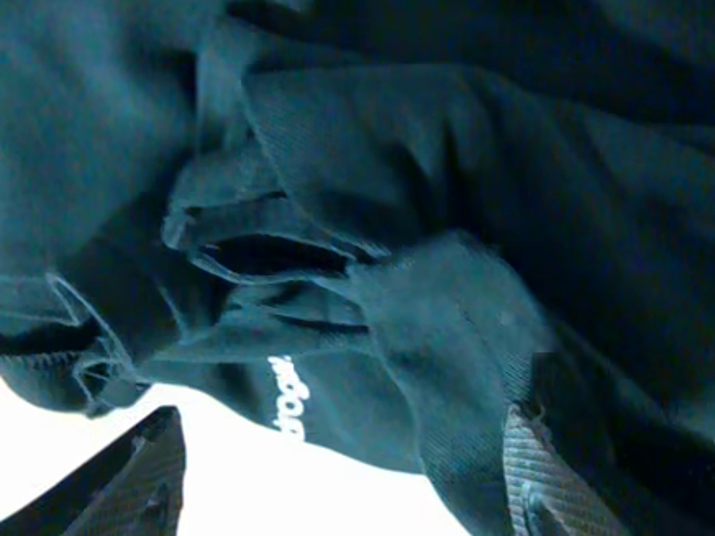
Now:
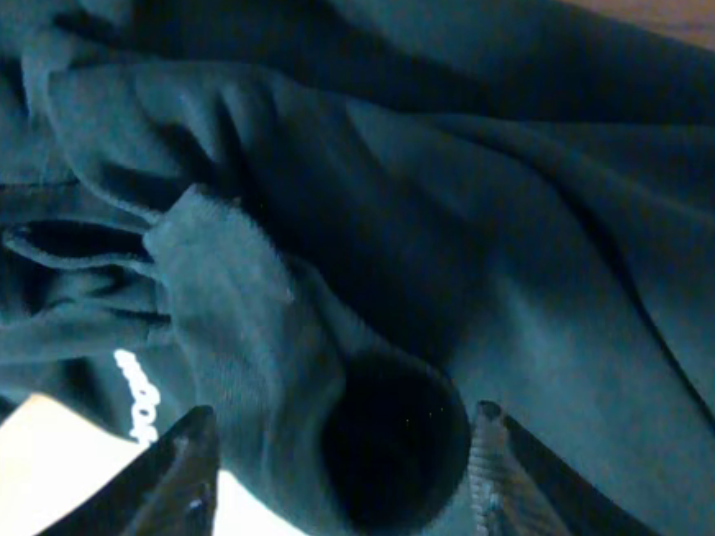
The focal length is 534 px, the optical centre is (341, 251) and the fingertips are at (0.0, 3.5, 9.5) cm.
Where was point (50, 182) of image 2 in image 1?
[244, 201]
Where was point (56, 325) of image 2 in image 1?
[222, 331]
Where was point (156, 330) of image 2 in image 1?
[330, 340]
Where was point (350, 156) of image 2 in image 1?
[587, 168]
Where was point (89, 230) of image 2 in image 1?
[272, 242]
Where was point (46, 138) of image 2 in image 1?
[252, 160]
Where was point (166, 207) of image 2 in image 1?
[396, 242]
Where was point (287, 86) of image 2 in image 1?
[514, 92]
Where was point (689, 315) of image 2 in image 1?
out of view
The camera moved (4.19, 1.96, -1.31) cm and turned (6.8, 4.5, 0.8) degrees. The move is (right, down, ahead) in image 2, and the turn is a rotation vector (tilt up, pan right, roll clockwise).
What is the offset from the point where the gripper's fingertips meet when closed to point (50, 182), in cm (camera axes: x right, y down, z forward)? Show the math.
Same point in image 1: (244, 201)
Lens distortion: small
Without the rotation = (244, 201) rotated by (-6.8, -4.5, -0.8) degrees = (200, 266)
Disparity in x = 200 - 50 = 150 px
Pixels from centre = 200 - 341 = -141 px
Depth = (focal length * move right - pixels from centre * move ahead) / disparity = (534 * 4.19 - (-141) * (-1.31)) / 150 = (2237.46 - 184.71) / 150 = 2052.75 / 150 = 13.7 cm
Right of the camera = (x - centre x) * depth / focal length = (50 - 341) * 13.7 / 534 = -7.5 cm
Down from the camera = (y - centre y) * depth / focal length = (182 - 251) * 13.7 / 534 = -1.8 cm
Offset = (right, down, depth) - fingertips = (-7.5, -1.8, 13.7) - (0.0, 3.5, 9.5) = (-7.5, -5.3, 4.2) cm
Would closing now pinch that exact spot? no
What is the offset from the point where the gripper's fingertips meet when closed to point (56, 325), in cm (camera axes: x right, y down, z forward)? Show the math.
Same point in image 1: (222, 331)
Lens distortion: small
Without the rotation = (222, 331) rotated by (-6.8, -4.5, -0.8) degrees = (175, 402)
Disparity in x = 175 - 56 = 119 px
Pixels from centre = 175 - 341 = -166 px
Depth = (focal length * move right - pixels from centre * move ahead) / disparity = (534 * 4.19 - (-166) * (-1.31)) / 119 = (2237.46 - 217.46) / 119 = 2020 / 119 = 17.0 cm
Right of the camera = (x - centre x) * depth / focal length = (56 - 341) * 17.0 / 534 = -9.1 cm
Down from the camera = (y - centre y) * depth / focal length = (325 - 251) * 17.0 / 534 = 2.4 cm
Offset = (right, down, depth) - fingertips = (-9.1, 2.4, 17.0) - (0.0, 3.5, 9.5) = (-9.1, -1.1, 7.5) cm
Would closing now pinch that exact spot? no
